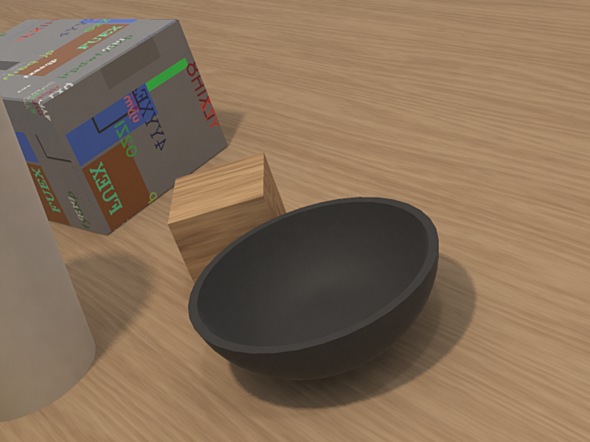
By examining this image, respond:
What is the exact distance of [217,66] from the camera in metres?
0.587

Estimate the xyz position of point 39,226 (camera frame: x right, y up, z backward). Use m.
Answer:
(-0.084, -0.002, -0.333)

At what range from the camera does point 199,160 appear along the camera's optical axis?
47.2 cm

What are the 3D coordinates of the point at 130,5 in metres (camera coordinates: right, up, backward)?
(-0.125, 0.163, -0.770)

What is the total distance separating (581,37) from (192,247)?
21.8 cm

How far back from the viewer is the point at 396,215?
33.1 centimetres

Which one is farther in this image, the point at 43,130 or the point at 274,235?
the point at 43,130

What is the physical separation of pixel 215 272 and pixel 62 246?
0.137m

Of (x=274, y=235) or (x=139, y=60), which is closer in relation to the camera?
(x=274, y=235)

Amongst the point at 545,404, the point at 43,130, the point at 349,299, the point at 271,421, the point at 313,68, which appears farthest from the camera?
the point at 313,68

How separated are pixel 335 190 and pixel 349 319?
0.319ft

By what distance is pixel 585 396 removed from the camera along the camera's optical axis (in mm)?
269

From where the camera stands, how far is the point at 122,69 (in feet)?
1.429

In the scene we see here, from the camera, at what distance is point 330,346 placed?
28.0cm

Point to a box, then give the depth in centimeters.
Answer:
[105, 114], 43.3 centimeters

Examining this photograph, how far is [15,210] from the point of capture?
32.0 centimetres

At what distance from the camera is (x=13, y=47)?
0.501 meters

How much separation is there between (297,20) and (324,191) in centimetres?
22.7
